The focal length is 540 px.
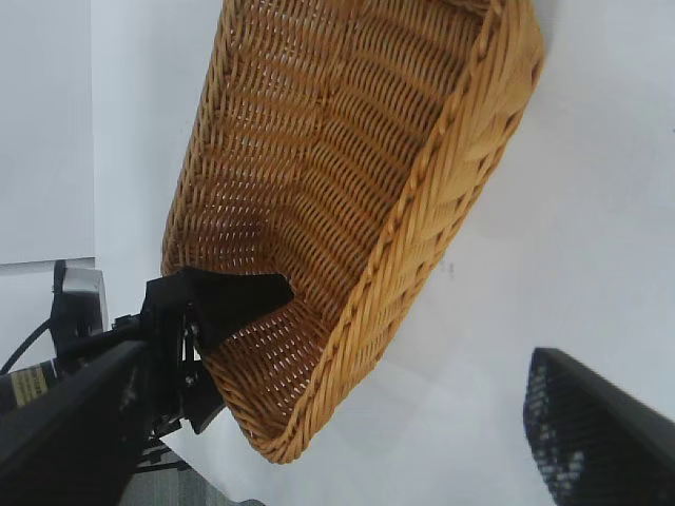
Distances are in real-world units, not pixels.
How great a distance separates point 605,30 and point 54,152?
2.196 feet

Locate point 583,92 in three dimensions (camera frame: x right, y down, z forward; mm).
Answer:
(111, -68, 249)

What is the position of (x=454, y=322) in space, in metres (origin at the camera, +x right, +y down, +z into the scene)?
(0.062, 0.045, 0.299)

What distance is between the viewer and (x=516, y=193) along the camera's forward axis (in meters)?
0.272

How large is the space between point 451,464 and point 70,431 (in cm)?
25.6

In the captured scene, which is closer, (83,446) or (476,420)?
(83,446)

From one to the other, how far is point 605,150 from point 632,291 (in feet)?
0.207

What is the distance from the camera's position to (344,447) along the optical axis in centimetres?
36.6

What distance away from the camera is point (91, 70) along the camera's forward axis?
68.7 cm

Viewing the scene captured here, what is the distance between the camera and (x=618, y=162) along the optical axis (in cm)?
23.9

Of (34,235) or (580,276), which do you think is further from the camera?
(34,235)

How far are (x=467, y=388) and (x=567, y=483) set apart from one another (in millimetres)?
193

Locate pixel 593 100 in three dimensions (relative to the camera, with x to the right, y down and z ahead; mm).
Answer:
(114, -63, 246)

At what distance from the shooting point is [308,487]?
15.59 inches

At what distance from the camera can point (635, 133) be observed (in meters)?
0.234

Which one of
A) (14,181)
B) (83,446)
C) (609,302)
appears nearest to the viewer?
(83,446)

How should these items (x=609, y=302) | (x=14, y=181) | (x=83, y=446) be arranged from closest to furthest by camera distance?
1. (x=83, y=446)
2. (x=609, y=302)
3. (x=14, y=181)

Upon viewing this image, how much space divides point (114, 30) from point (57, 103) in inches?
5.24

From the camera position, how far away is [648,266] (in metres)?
0.230

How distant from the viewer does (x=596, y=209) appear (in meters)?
0.245

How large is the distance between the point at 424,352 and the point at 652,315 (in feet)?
0.402

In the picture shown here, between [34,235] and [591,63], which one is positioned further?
[34,235]

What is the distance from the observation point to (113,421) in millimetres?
103
